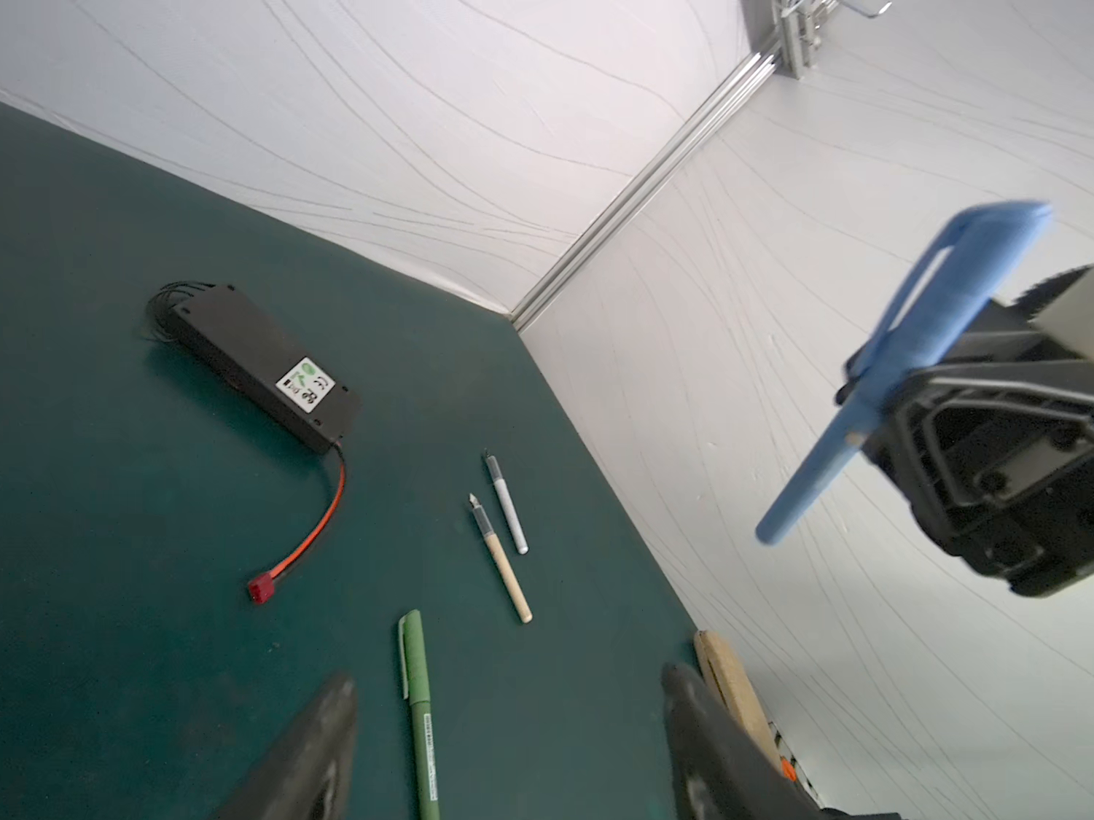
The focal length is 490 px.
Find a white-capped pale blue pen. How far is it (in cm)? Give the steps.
Pixel: (494, 469)
Edge pixels: (488, 452), (524, 553)
Size in pixels = sqrt((524 - 488)^2 + (553 - 452)^2) = 107 px
Real size ≈ 11.5 cm
Depth = focal length * real size / size in pixels = 490 * 11.5 / 107 = 52.7 cm
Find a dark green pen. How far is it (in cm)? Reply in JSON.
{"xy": [411, 630], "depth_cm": 34.2}
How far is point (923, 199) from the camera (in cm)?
62.8
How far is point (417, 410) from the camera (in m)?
0.526
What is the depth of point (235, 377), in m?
0.355
